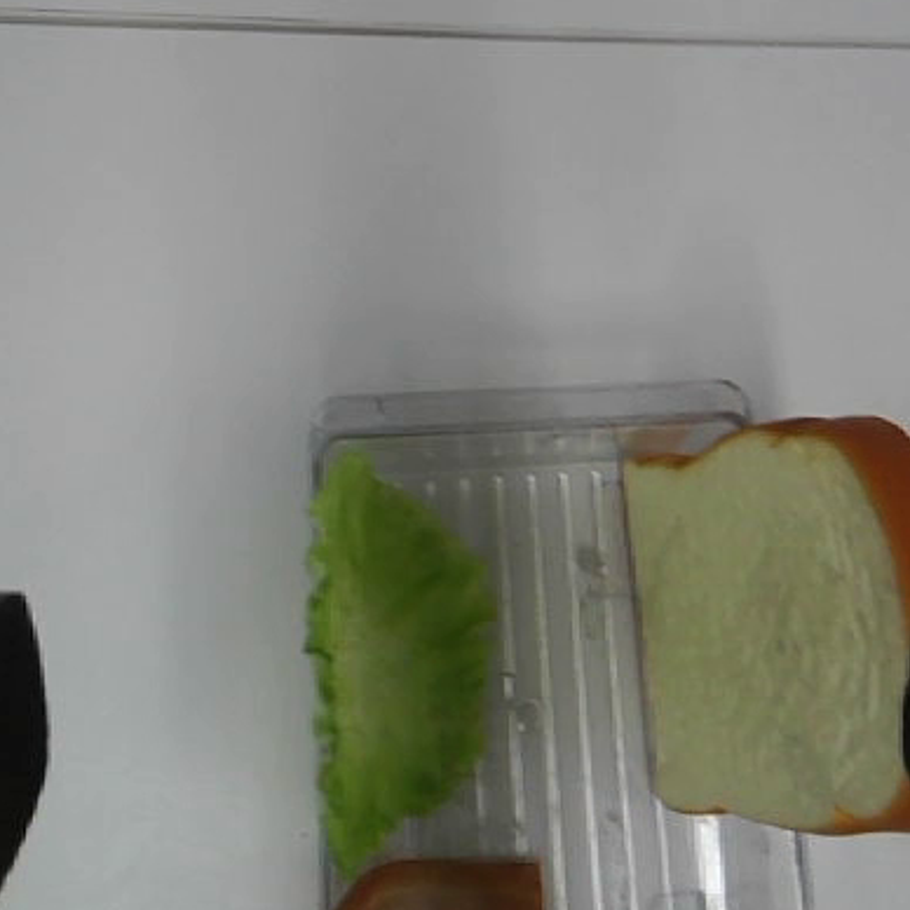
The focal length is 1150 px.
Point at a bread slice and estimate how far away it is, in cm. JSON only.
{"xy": [789, 545], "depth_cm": 28.6}
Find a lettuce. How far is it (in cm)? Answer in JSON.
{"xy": [402, 603], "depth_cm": 35.8}
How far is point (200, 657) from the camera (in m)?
0.36
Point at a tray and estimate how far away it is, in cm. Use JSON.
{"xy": [662, 894], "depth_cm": 35.9}
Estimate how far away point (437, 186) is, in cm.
40.5
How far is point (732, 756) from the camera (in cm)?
31.2
